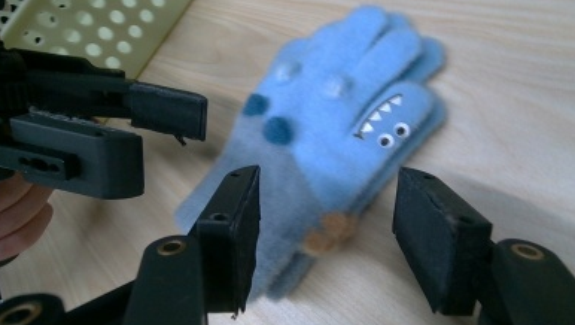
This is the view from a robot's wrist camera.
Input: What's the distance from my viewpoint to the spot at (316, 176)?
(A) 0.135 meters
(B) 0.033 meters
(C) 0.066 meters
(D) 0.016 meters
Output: (A)
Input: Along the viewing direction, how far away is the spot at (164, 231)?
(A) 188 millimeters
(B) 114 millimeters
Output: (A)
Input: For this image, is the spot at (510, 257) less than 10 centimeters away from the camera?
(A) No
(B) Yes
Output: (B)
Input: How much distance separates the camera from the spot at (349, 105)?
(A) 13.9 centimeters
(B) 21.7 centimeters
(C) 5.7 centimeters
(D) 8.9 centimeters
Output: (A)
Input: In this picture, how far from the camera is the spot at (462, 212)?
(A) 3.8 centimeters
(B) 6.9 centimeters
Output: (B)
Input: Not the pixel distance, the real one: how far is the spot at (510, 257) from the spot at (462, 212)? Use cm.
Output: 1.2 centimeters
